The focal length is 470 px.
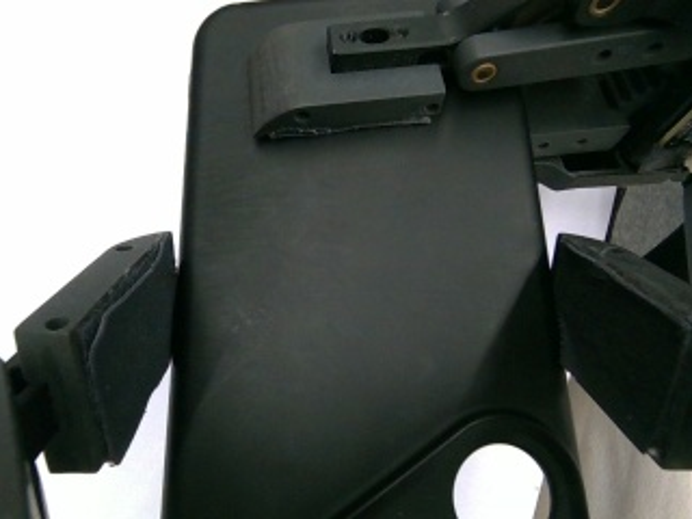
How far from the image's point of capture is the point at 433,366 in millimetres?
86

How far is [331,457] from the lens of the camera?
0.269 feet

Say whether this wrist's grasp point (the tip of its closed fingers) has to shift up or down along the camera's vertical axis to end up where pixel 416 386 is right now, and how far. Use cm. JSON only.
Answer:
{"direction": "down", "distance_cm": 2.1}

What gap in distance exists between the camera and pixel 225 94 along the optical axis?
100 mm

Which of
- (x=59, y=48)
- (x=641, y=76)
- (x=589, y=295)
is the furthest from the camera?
(x=59, y=48)

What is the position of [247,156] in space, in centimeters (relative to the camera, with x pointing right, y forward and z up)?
(-2.0, 9.5, 2.1)

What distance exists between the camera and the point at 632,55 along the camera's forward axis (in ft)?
0.31

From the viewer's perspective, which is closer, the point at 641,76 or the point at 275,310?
the point at 275,310

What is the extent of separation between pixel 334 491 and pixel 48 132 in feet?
0.73

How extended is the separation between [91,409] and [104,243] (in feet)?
0.54

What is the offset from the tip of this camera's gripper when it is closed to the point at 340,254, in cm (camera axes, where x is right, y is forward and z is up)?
(-0.8, -2.2, 0.3)

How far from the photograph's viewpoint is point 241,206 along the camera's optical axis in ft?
0.30

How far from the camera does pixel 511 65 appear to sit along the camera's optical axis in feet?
0.29

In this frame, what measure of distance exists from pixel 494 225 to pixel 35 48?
255 millimetres

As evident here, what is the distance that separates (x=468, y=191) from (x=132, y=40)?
231 mm

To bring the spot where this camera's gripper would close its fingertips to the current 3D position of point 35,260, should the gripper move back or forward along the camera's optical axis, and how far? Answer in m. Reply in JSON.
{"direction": "forward", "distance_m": 0.089}

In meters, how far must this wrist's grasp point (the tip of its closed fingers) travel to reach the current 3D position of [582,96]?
0.07

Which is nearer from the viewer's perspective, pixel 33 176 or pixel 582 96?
pixel 582 96

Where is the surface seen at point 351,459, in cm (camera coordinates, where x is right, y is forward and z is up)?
(0.1, 8.2, -3.5)

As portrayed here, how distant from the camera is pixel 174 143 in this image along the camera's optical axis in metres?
0.23

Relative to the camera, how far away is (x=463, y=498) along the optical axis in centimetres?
20.9

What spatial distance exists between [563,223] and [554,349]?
0.20 meters

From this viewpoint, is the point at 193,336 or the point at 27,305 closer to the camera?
the point at 193,336

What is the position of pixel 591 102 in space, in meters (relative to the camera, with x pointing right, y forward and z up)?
(0.066, 0.127, 0.042)

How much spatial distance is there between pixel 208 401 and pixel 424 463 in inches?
1.56

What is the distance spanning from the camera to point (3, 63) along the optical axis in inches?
8.92

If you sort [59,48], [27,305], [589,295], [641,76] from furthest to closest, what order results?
[59,48] > [27,305] > [641,76] > [589,295]
